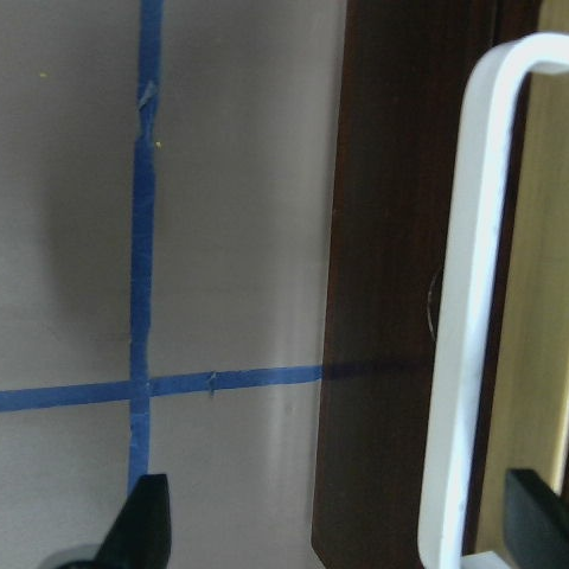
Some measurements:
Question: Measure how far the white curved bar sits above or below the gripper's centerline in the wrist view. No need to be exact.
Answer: up 4 inches

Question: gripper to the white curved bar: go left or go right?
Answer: right

